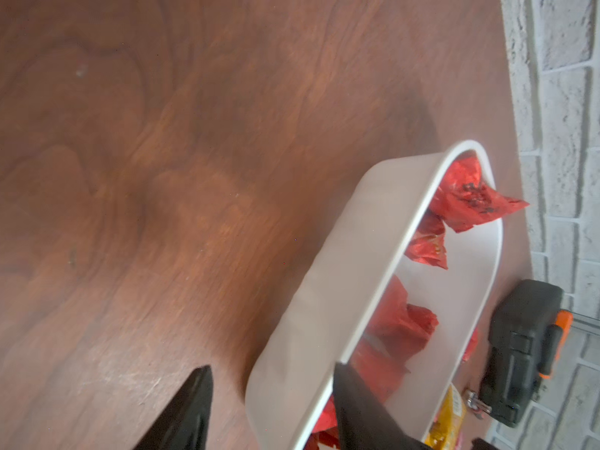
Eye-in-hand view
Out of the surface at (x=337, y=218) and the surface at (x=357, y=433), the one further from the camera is the surface at (x=337, y=218).
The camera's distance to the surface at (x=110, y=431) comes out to 4.9 inches.
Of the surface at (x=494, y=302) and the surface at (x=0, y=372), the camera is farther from the surface at (x=494, y=302).
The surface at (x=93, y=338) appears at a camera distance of 4.4 inches.
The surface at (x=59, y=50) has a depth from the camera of 3.5 inches.
